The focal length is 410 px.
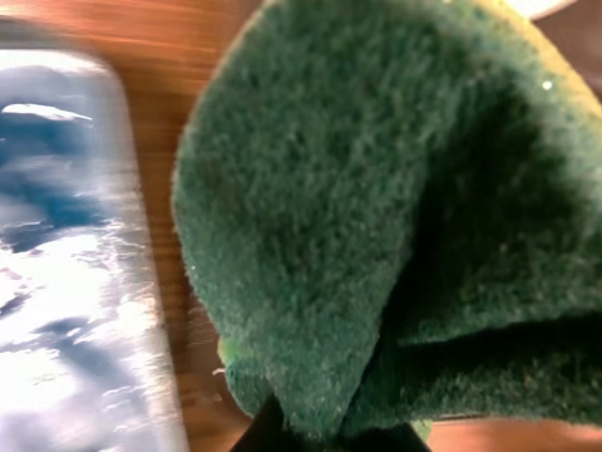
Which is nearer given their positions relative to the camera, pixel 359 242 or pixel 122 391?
pixel 359 242

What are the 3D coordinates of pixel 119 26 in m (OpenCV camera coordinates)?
(-0.073, -0.080, 0.169)

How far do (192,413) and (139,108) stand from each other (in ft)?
0.559

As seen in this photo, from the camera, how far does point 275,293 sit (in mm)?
66

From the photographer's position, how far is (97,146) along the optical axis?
18.2 centimetres

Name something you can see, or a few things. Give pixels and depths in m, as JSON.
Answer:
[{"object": "folded sponge", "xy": [346, 215], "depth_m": 0.059}]

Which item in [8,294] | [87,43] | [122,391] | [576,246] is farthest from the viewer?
[122,391]

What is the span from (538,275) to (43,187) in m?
0.196

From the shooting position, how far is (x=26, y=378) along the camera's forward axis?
0.213 meters

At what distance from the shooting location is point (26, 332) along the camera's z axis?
0.671ft

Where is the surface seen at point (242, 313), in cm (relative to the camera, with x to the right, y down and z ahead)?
(-1.0, 1.5, 7.3)

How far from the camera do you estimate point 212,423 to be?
0.246 meters

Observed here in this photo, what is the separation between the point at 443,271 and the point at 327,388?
2.4 cm

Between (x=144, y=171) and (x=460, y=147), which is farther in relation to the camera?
(x=144, y=171)

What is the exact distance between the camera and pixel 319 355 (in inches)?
2.43

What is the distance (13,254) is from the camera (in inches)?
7.53

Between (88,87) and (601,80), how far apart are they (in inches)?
10.11

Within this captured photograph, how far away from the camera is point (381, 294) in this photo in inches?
2.36
